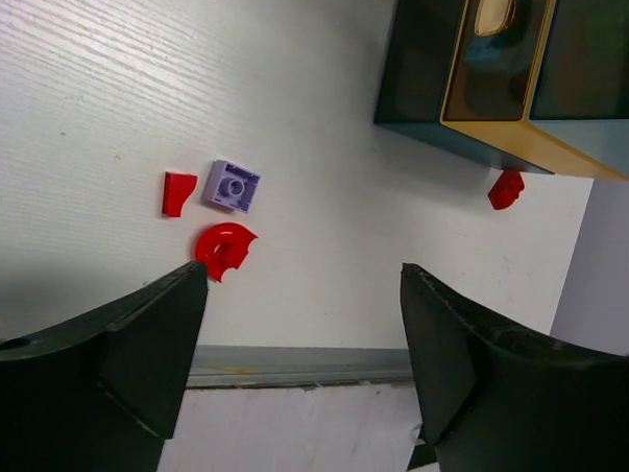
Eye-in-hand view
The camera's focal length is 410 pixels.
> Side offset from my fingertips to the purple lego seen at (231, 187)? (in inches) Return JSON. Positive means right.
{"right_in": -2.5}
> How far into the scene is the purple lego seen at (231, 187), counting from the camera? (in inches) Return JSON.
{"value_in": 12.7}
